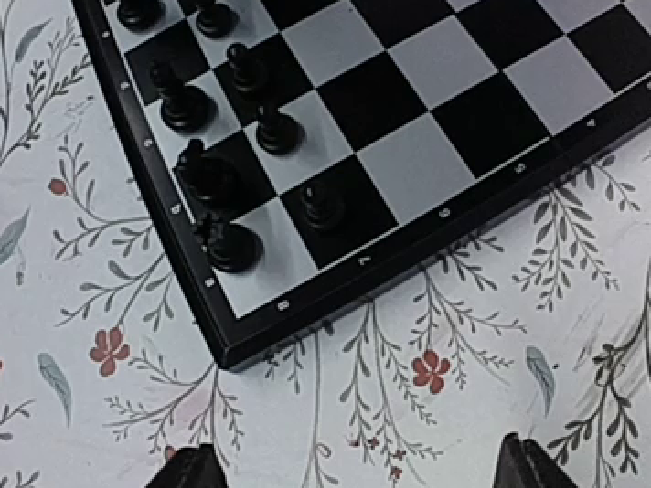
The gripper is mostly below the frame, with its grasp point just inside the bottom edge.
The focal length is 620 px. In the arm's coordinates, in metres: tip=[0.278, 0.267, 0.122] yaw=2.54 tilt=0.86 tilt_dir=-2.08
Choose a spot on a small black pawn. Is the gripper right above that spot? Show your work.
Small black pawn: pixel (320, 203)
Going straight down, the gripper lands at: (391, 443)
Error right in the picture ≈ -0.020 m
Error up in the picture ≈ 0.079 m
Picture right, in the arm's axes = (cos(yaw), sin(yaw)) = (cos(2.54), sin(2.54)) = (-0.824, 0.566)
Picture up, in the arm's axes = (-sin(yaw), cos(yaw)) = (-0.566, -0.824)
Move = error right * picture right + error up * picture up = -0.020 * (-0.824, 0.566) + 0.079 * (-0.566, -0.824) = (-0.028, -0.076) m
New position = tip + move = (0.278, 0.267) + (-0.028, -0.076) = (0.250, 0.191) m
Distance to move = sqrt((-0.028)^2 + (-0.076)^2) = 0.081 m
Lined up (within 0.02 m)? 0.081 >= 0.02, so no
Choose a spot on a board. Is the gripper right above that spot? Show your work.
Board: pixel (456, 44)
Going straight down, the gripper lands at: (391, 443)
Error right in the picture ≈ 0.031 m
Error up in the picture ≈ 0.145 m
Picture right, in the arm's axes = (cos(yaw), sin(yaw)) = (cos(2.54), sin(2.54)) = (-0.824, 0.566)
Picture up, in the arm's axes = (-sin(yaw), cos(yaw)) = (-0.566, -0.824)
Move = error right * picture right + error up * picture up = 0.031 * (-0.824, 0.566) + 0.145 * (-0.566, -0.824) = (-0.108, -0.102) m
New position = tip + move = (0.278, 0.267) + (-0.108, -0.102) = (0.170, 0.165) m
Distance to move = sqrt((-0.108)^2 + (-0.102)^2) = 0.149 m
Lined up (within 0.02 m)? 0.149 >= 0.02, so no
